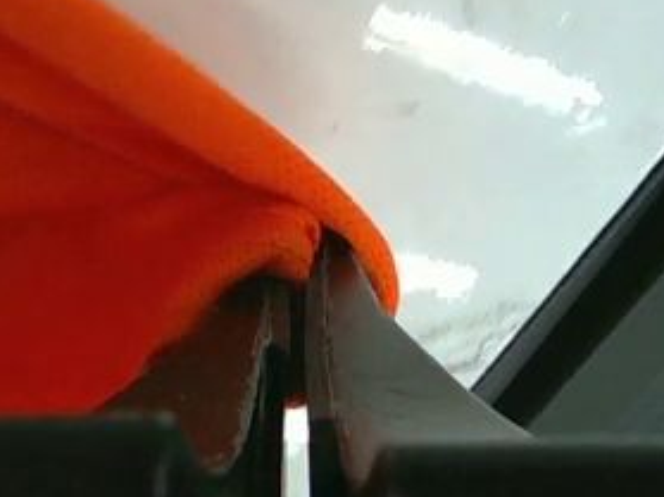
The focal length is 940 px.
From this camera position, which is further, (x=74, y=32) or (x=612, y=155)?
(x=612, y=155)

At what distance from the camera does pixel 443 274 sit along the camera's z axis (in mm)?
215

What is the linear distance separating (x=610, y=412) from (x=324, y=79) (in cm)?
17.5

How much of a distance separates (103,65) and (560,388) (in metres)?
0.183

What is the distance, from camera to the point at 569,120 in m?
0.196

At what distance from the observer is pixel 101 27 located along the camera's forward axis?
0.423ft

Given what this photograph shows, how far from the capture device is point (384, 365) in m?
0.092

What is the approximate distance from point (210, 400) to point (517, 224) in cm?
14.3

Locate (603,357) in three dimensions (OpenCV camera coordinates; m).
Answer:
(0.076, 0.030, 0.268)

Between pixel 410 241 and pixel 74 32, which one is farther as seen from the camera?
pixel 410 241

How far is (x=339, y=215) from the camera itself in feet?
0.470

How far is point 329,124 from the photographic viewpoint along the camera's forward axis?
16.9cm

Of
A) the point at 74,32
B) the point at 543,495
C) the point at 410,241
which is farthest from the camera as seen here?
the point at 410,241

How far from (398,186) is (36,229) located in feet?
0.242

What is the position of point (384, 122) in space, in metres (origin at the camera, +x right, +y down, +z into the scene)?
(0.010, -0.024, 0.174)

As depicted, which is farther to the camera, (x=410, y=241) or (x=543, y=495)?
(x=410, y=241)

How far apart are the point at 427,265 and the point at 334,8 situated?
7.6 centimetres

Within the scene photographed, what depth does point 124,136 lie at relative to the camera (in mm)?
140

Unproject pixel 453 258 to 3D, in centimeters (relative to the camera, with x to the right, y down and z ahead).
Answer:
(2.7, 0.2, 21.2)

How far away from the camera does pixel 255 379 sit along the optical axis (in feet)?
0.290

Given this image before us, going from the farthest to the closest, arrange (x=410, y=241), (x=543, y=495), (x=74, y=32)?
(x=410, y=241), (x=74, y=32), (x=543, y=495)

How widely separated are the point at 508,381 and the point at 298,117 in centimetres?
12.9

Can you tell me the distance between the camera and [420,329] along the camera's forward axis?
22.6 cm
